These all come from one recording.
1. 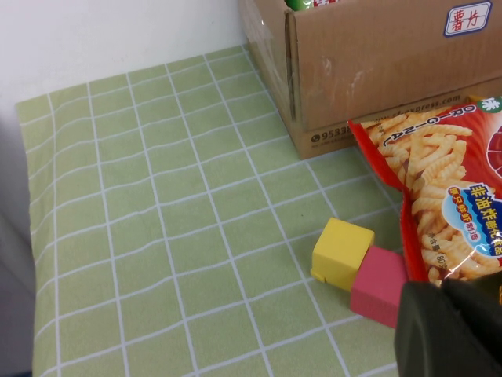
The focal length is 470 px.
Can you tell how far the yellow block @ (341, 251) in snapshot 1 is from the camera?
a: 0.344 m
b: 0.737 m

a: 0.344 m

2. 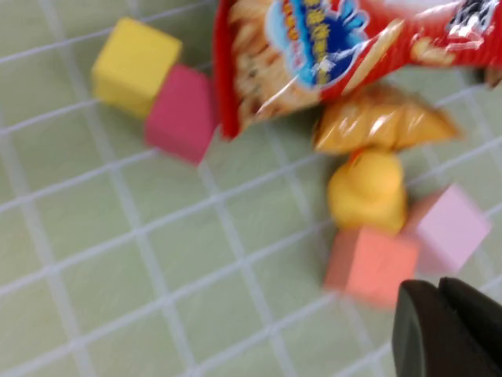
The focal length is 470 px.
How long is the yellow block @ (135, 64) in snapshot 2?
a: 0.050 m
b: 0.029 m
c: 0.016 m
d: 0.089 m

a: 0.050 m

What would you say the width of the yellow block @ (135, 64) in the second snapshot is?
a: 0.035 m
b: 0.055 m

a: 0.035 m

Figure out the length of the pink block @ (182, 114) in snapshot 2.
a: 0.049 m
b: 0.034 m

a: 0.049 m

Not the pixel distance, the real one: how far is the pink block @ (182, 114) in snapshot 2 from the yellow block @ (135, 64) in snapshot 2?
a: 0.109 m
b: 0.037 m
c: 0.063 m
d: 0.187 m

b: 0.037 m

